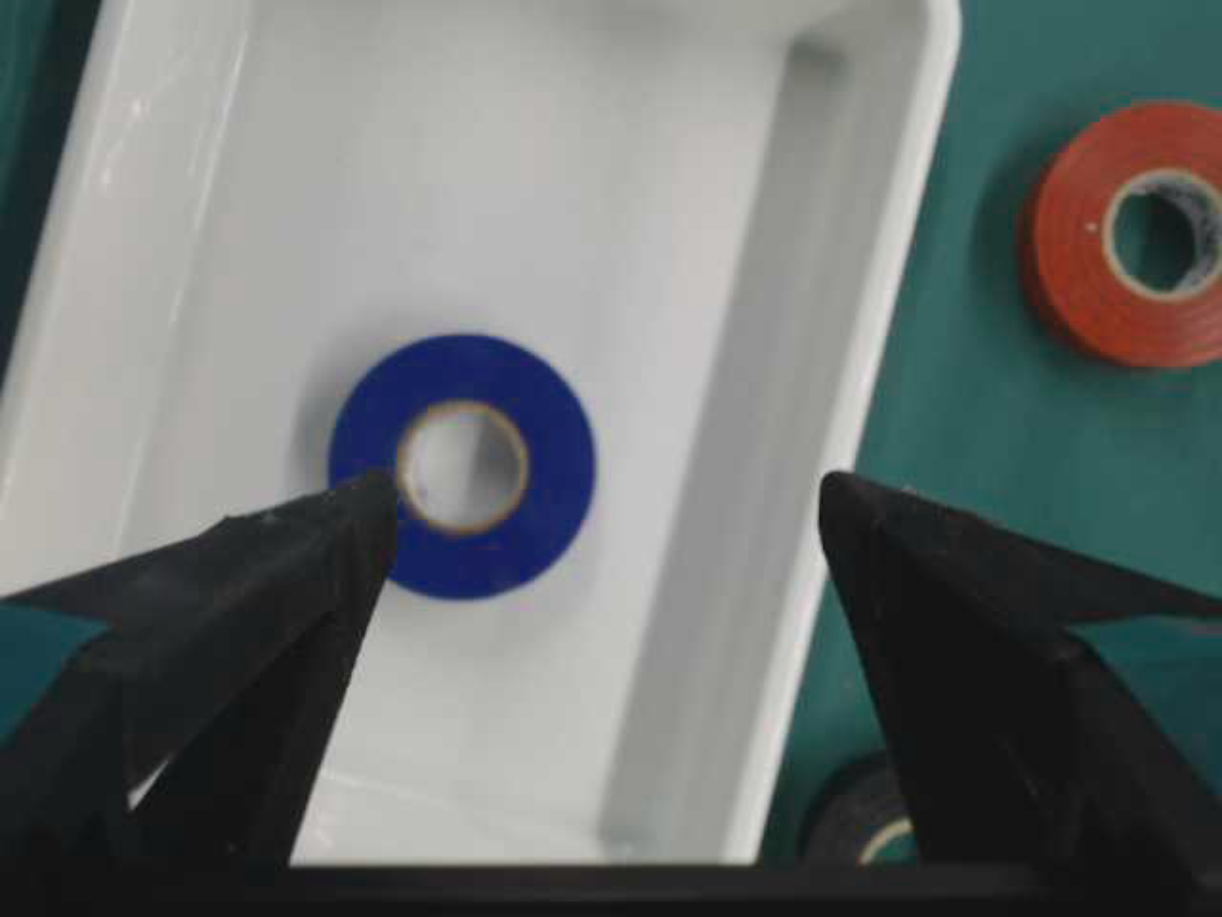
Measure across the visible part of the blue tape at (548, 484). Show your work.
Real span ≈ 7.4 cm
Edge pixels: (396, 352), (541, 574)
Span in the image = sqrt((541 - 396)^2 + (574 - 352)^2) = 265 px
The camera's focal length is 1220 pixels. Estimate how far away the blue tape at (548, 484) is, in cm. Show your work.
Distance = focal length * real span / span in the image = 1220 * 7.4 / 265 = 34.1 cm
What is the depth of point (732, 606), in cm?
34.8
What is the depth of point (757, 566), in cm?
34.0
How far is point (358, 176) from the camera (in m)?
0.36
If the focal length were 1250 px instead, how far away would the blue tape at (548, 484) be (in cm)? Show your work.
Distance = focal length * real span / span in the image = 1250 * 7.4 / 265 = 34.9 cm
